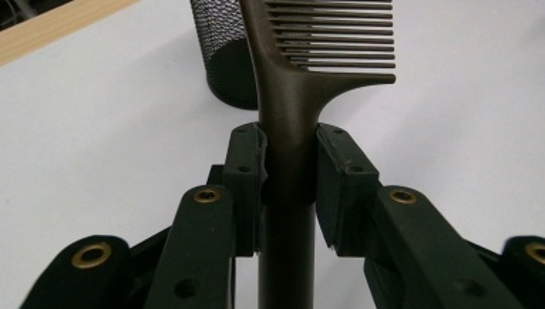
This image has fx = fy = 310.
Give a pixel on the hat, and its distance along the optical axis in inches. can't see any hat
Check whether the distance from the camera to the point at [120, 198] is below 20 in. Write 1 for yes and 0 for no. 1
